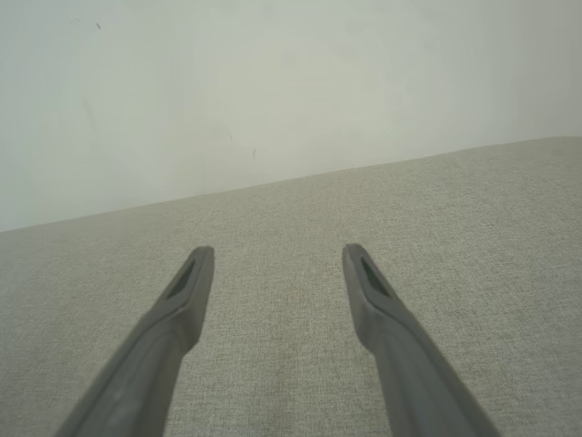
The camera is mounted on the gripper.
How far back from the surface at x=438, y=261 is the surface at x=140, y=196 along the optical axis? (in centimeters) 42.2 centimeters
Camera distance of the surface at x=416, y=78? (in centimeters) 53.1 centimeters
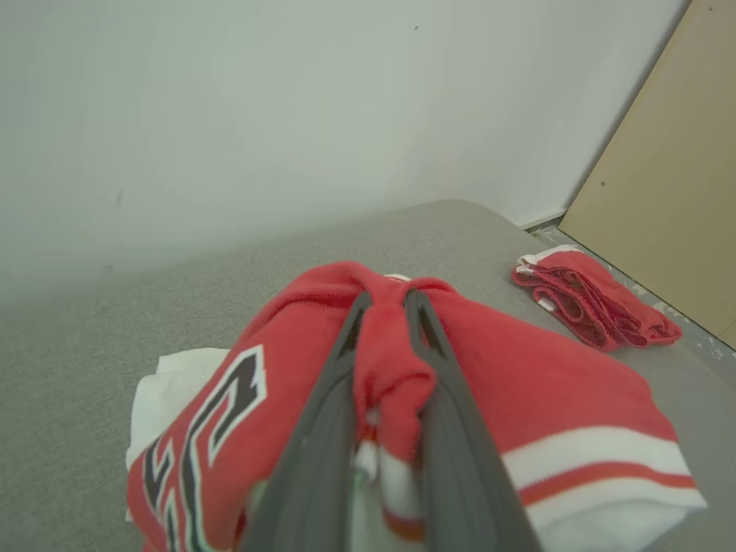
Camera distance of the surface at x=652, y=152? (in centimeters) 103.7 centimeters
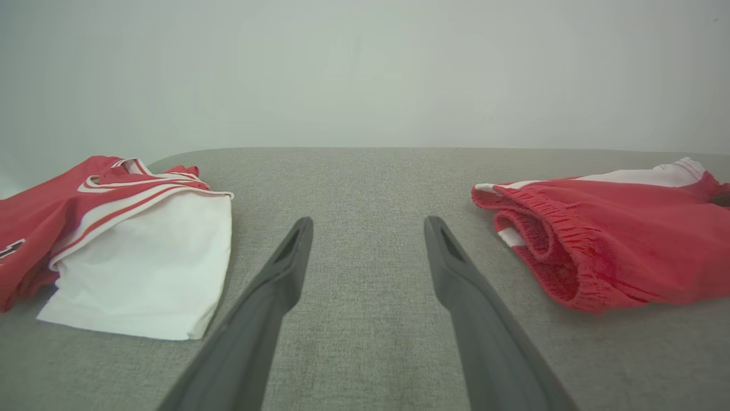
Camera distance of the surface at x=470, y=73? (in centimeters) 51.8 centimeters
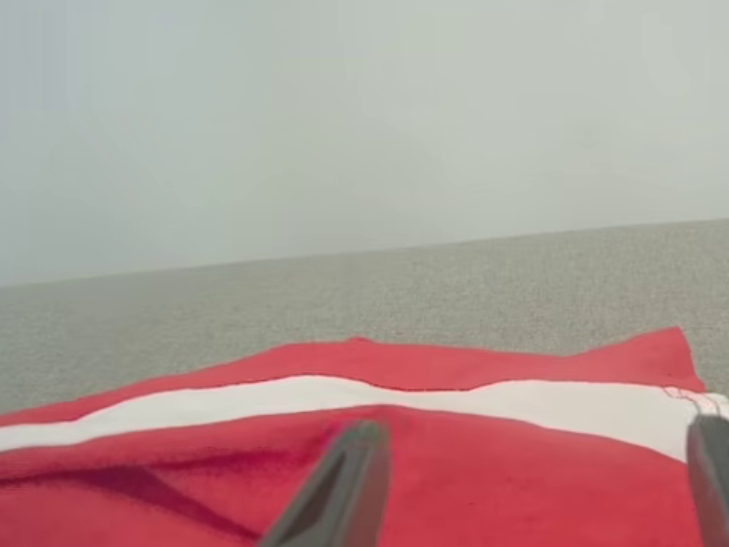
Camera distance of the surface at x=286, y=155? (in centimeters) 65.7 centimeters
